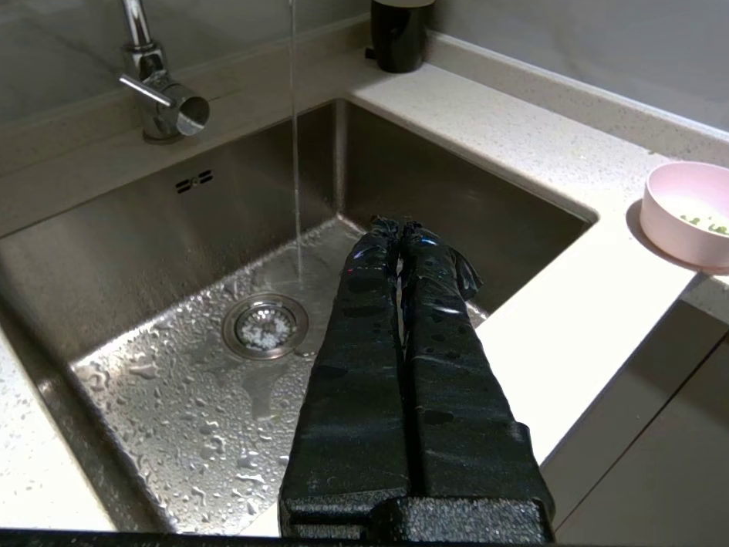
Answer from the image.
Please estimate how far the point at column 536, row 99 lies from the bowl at column 713, row 213. Measure in cm. Return JSON.

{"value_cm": 27.1}

What's the distance from my viewpoint to the point at column 47, row 145, in cm? Return JSON.

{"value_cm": 56.1}

Which of the point at column 536, row 99 or the point at column 523, row 210 is the shorter distance from the camera? Return JSON.

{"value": "point at column 523, row 210"}

How far away from the viewer does the bowl at column 713, row 213 sit, in cm? Return JSON.

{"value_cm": 52.5}

For this image, determine the depth of the point at column 121, row 285. Measure in cm. Return JSON.

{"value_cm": 60.8}

